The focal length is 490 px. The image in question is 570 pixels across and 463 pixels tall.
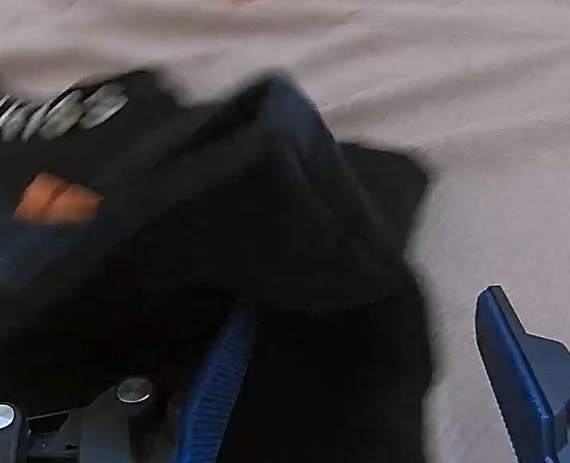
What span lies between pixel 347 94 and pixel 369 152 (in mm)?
47

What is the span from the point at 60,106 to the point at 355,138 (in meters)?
0.155

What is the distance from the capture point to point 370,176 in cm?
19.2

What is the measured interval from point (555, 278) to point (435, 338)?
2.09 inches

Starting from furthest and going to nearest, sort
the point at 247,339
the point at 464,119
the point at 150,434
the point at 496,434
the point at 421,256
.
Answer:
the point at 464,119
the point at 421,256
the point at 496,434
the point at 247,339
the point at 150,434

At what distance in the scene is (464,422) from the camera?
139mm

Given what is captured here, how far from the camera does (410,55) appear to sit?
0.242 metres

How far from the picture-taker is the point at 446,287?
0.554 feet

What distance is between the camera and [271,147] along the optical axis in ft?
0.254

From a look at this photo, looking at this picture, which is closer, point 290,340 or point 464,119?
point 290,340

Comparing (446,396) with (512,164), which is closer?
(446,396)

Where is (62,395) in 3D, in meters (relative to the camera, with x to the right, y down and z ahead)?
(-0.060, 0.044, 0.114)

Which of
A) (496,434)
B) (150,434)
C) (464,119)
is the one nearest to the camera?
(150,434)

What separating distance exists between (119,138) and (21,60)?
0.128 metres

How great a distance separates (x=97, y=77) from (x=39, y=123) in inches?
1.82

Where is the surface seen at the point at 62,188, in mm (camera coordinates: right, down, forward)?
(-98, -16, 196)

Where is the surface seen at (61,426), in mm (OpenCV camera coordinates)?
(-41, 36, 77)

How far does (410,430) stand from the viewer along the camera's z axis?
0.453 feet

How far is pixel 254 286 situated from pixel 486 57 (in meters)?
0.207

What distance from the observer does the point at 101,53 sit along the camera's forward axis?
0.875 feet

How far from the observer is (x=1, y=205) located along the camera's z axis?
0.190 m

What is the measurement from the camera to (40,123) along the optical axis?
0.232m

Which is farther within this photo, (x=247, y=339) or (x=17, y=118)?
(x=17, y=118)
